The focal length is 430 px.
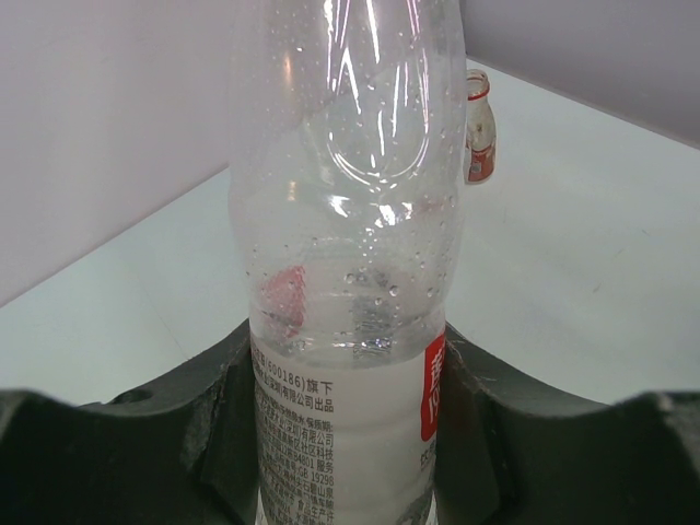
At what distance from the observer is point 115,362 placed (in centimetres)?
53.2

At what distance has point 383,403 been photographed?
0.291ft

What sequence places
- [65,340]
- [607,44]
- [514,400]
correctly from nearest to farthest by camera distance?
[514,400] → [65,340] → [607,44]

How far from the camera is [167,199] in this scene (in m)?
0.687

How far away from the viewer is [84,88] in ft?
1.746

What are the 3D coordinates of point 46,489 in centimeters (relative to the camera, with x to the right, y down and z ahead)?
(-2.8, 2.1, 3.9)

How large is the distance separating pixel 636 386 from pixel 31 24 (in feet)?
2.419

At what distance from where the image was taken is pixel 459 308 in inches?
19.12

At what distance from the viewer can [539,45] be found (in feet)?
2.381

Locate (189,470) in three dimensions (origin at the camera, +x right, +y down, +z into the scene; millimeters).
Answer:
(-24, 30, 63)

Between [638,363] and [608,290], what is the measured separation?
0.278 feet

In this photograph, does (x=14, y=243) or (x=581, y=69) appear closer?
(x=14, y=243)

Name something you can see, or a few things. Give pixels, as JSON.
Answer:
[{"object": "bottle", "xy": [345, 273]}, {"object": "red neck ring", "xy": [478, 96]}]

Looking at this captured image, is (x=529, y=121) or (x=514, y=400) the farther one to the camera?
(x=529, y=121)

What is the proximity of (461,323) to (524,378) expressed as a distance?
0.402m

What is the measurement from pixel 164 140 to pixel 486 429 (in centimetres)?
67.3

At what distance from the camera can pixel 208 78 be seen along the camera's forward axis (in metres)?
0.617

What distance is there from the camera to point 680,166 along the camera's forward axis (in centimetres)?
54.3
